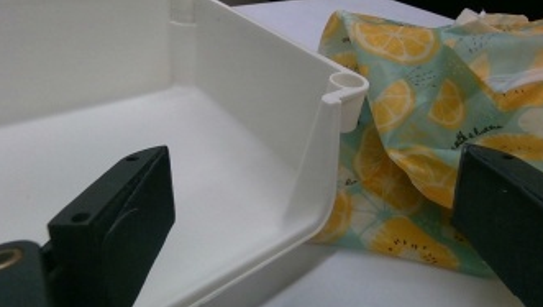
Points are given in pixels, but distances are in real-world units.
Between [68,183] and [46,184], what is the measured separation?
0.037ft

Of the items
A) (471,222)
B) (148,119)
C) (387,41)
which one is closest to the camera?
(471,222)

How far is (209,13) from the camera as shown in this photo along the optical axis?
25.8cm

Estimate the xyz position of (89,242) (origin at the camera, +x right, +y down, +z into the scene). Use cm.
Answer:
(-3.2, 1.5, 6.3)

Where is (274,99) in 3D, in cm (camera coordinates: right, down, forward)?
(0.2, -3.5, 22.5)

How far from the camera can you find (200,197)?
213 millimetres

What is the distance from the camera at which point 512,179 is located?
2.92 inches

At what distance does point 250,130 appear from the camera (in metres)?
0.257

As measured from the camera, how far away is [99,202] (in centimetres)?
6.9

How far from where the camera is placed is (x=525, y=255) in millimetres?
71

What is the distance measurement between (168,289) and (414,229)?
0.132m

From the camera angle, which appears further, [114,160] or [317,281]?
[114,160]

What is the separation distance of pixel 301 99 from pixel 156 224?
13.5 cm

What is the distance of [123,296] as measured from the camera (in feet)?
0.239

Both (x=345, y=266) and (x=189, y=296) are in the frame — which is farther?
(x=345, y=266)

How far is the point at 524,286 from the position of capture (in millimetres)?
72

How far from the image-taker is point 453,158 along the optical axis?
17.1cm

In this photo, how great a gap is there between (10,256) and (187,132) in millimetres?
204

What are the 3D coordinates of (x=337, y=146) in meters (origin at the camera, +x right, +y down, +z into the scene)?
(0.030, -0.003, 0.162)

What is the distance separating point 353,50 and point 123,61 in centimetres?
17.4

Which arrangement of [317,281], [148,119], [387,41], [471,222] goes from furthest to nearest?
[148,119]
[387,41]
[317,281]
[471,222]

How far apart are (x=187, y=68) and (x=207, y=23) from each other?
4.8cm

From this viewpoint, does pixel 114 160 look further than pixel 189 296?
Yes
